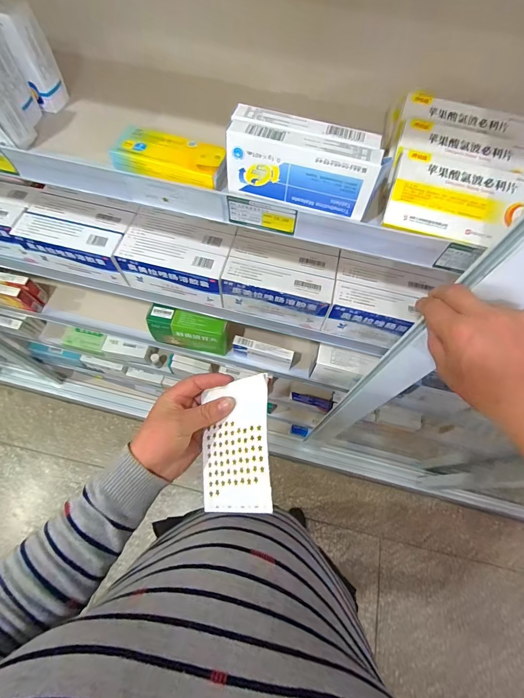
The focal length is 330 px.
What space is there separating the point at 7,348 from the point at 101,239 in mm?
1016

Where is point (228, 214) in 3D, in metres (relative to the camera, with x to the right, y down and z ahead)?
(-0.034, -0.139, 0.333)

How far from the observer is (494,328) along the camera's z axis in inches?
10.14

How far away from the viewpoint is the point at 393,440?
1216mm

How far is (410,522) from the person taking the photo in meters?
1.370

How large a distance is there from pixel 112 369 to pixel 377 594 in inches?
49.19

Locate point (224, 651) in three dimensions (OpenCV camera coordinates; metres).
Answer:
(-0.024, 0.198, 0.234)

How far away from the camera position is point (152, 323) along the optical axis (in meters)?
0.658

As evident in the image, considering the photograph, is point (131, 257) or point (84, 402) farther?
point (84, 402)

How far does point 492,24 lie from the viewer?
12.64 inches

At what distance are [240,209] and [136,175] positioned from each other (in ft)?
0.378

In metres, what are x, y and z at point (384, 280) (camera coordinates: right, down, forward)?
(0.170, -0.097, 0.455)

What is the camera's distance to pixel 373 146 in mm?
265

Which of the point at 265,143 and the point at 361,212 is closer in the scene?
the point at 265,143

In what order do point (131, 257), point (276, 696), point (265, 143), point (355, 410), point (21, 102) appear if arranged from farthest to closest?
point (355, 410) > point (131, 257) > point (21, 102) > point (265, 143) > point (276, 696)

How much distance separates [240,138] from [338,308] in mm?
243

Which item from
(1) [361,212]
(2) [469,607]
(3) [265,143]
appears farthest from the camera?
(2) [469,607]

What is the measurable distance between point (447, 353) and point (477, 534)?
4.923ft

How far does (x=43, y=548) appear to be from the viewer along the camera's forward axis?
1.112ft

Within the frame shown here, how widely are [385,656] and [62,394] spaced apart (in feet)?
5.039

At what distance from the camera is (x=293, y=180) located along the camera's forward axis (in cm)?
28.5

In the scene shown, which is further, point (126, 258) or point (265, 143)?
point (126, 258)

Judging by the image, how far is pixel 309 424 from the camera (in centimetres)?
111.0
